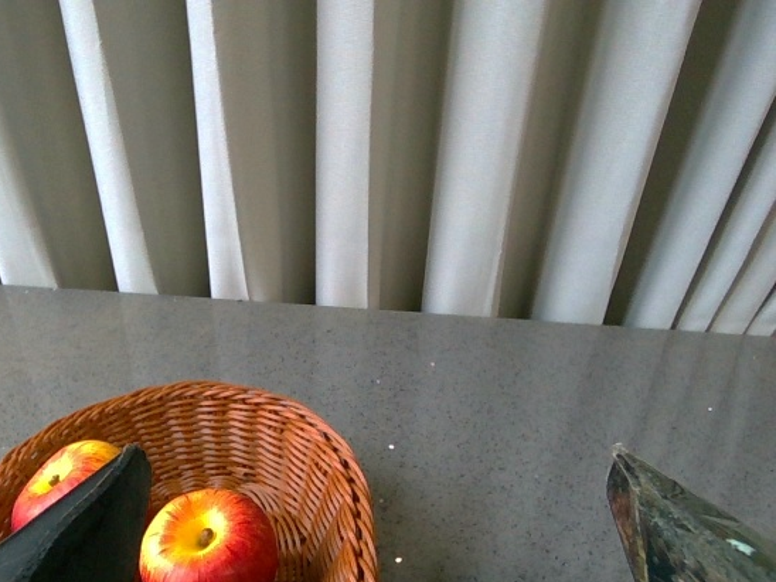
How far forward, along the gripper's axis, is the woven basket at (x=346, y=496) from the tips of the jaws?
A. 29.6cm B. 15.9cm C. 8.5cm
B
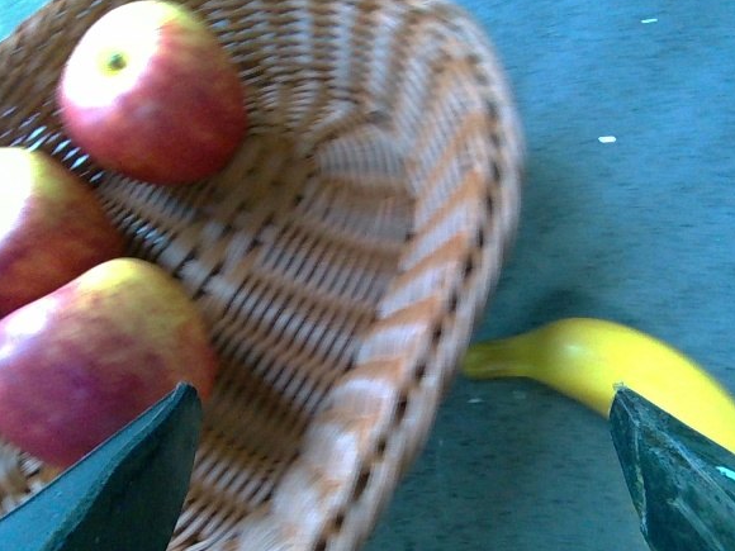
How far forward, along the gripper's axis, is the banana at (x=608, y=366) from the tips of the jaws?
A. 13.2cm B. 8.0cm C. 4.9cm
B
